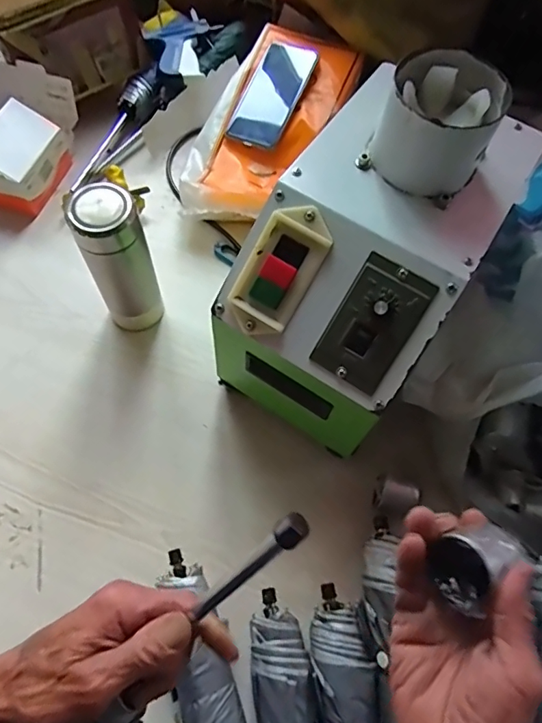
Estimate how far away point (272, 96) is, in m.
0.665
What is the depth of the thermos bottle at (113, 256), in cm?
51.5
